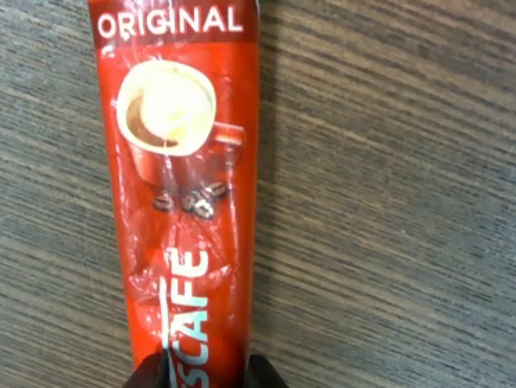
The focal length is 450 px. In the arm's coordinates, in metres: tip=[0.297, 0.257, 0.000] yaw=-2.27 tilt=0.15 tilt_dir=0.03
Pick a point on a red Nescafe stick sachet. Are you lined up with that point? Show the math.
Red Nescafe stick sachet: pixel (180, 170)
Spot straight below the gripper: (205, 375)
Error right in the picture ~ -0.004 m
Error up in the picture ~ 0.045 m
Picture right, in the arm's axes = (cos(yaw), sin(yaw)) = (cos(-2.27), sin(-2.27)) = (-0.644, -0.765)
Picture up, in the arm's axes = (-sin(yaw), cos(yaw)) = (0.765, -0.644)
Move = error right * picture right + error up * picture up = -0.004 * (-0.644, -0.765) + 0.045 * (0.765, -0.644) = (0.037, -0.026) m
New position = tip + move = (0.297, 0.257) + (0.037, -0.026) = (0.334, 0.231) m
Distance to move = sqrt(0.037**2 + (-0.026)**2) = 0.045 m
Lined up (within 0.02 m)? 0.045 >= 0.02, so no
